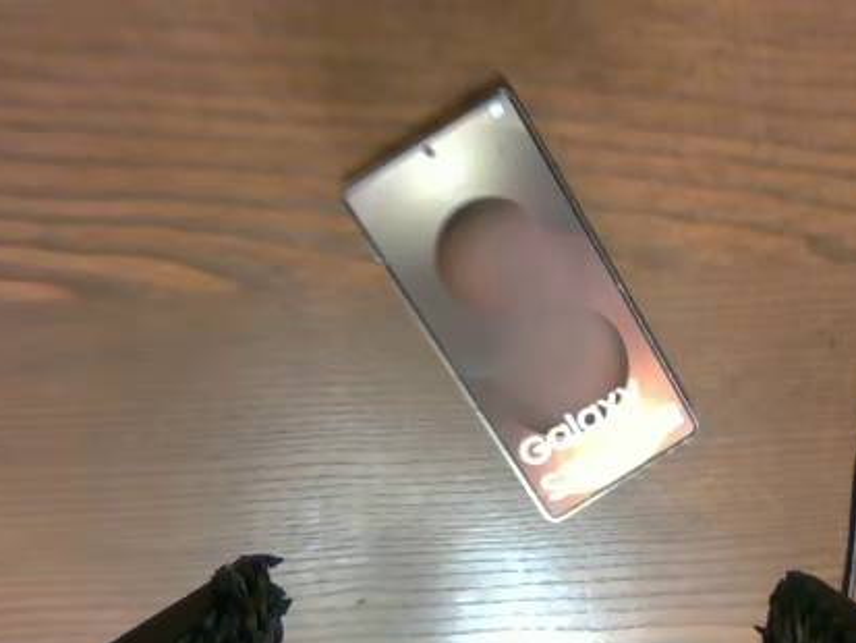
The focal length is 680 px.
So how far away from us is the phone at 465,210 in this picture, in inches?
10.4 in
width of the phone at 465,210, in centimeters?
7.8 cm
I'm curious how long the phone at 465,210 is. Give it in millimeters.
165 mm
